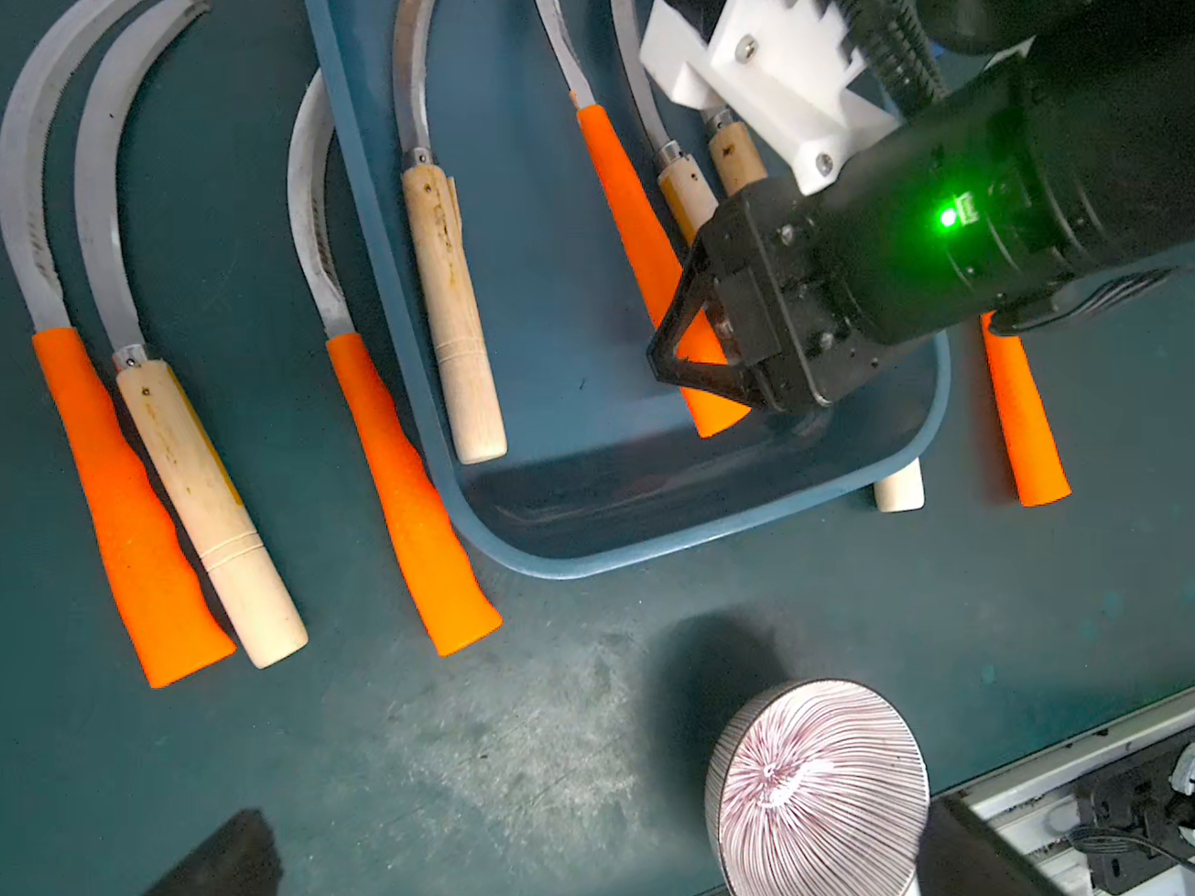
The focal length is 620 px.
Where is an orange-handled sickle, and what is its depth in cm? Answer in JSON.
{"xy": [177, 637], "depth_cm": 24.9}
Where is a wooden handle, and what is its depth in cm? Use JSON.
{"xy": [190, 469], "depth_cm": 25.3}
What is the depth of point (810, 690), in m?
0.292
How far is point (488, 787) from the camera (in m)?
0.301
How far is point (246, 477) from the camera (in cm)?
27.8
